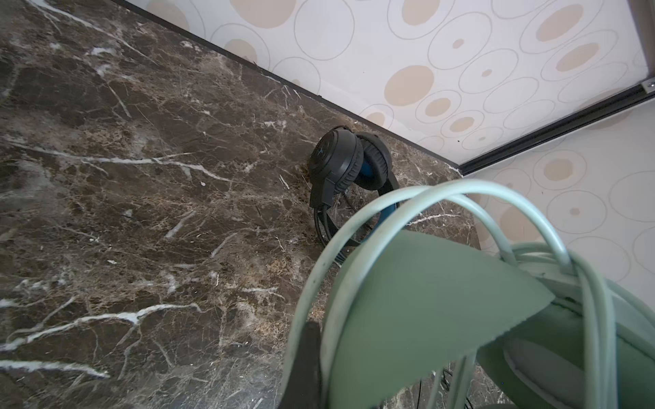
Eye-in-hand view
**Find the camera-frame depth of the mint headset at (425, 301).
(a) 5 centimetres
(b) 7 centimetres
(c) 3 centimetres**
b

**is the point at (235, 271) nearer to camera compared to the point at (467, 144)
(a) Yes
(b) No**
a

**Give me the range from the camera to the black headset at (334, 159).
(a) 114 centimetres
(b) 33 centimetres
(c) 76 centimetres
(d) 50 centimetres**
b

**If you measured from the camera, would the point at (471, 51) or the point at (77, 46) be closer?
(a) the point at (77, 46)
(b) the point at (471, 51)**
a

